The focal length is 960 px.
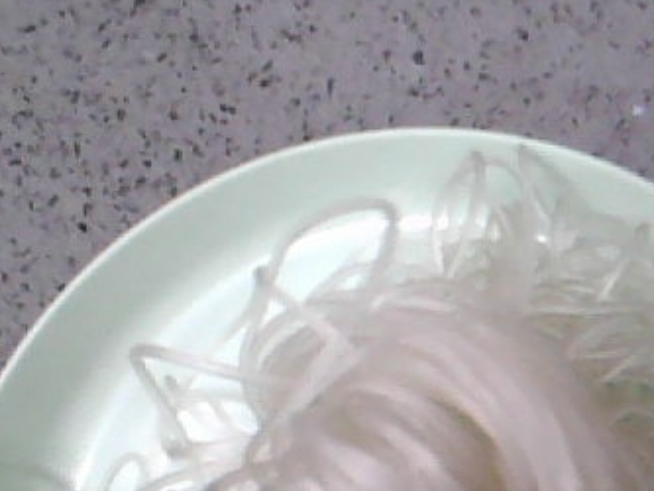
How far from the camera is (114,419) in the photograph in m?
0.211

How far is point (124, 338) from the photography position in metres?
0.214

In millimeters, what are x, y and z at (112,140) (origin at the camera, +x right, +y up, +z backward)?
(-49, 24, -236)

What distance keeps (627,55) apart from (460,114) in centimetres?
3.9

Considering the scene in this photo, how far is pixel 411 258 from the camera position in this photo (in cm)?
20.1

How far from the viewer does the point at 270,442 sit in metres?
0.150

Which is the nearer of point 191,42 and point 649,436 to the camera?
point 649,436

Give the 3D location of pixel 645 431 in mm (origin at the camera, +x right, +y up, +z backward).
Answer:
(58, -34, -170)

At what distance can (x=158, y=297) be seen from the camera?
215 millimetres

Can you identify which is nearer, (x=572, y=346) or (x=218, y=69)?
(x=572, y=346)

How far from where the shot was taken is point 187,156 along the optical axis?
9.04 inches

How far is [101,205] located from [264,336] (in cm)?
5.6

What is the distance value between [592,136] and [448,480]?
9.7 centimetres

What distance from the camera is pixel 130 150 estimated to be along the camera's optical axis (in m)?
0.234

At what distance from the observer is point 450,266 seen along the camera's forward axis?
0.196m

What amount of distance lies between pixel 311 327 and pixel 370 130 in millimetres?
50

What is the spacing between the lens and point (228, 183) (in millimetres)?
208

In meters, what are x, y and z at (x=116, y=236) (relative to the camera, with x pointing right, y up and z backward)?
(-0.048, 0.002, -0.229)

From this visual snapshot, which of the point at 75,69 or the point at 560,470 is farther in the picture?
the point at 75,69

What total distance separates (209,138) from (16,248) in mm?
51

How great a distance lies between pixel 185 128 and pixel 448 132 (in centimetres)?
6.9

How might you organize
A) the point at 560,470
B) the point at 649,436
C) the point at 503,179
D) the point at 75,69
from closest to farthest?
the point at 560,470, the point at 649,436, the point at 503,179, the point at 75,69

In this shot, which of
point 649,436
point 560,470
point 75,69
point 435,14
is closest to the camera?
point 560,470
